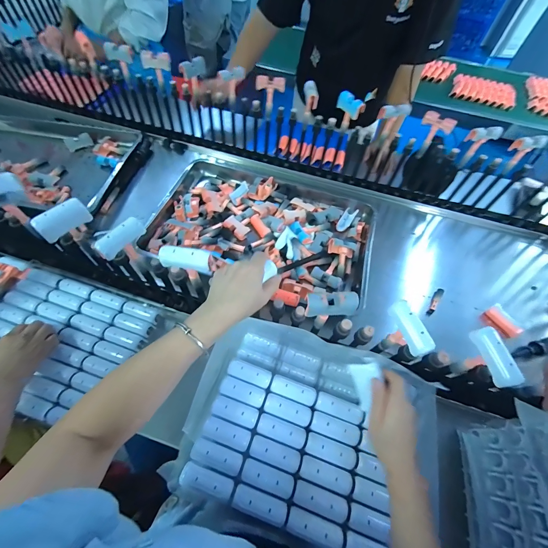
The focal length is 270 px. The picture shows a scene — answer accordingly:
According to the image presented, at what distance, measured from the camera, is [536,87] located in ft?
5.008

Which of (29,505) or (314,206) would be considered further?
(314,206)

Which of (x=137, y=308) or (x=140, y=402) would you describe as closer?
(x=140, y=402)

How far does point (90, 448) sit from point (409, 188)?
970 mm

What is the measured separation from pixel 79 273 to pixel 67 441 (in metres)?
0.490

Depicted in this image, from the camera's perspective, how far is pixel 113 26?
1.033 metres

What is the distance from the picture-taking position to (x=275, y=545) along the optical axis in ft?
1.219

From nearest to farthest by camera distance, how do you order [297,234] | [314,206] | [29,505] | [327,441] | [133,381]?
1. [29,505]
2. [133,381]
3. [327,441]
4. [297,234]
5. [314,206]

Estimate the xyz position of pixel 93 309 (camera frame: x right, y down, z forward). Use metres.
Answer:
(-0.387, 0.075, 0.586)

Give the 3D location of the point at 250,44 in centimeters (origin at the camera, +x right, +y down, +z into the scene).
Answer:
(-8.2, -80.4, 96.0)

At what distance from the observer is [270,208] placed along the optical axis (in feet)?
2.602

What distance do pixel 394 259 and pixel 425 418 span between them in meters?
0.669

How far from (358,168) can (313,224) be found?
10.72 inches

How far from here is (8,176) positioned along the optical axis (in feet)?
1.447

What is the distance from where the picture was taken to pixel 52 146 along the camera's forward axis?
47.88 inches

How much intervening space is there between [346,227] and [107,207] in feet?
2.290

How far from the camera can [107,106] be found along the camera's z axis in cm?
98.8

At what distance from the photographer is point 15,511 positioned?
0.201 meters

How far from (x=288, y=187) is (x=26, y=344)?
711 mm

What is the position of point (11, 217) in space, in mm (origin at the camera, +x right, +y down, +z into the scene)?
(-491, -105, 512)

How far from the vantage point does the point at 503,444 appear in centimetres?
43.1

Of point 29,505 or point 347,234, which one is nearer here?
point 29,505

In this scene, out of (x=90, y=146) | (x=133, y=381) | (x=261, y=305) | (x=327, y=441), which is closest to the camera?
(x=133, y=381)
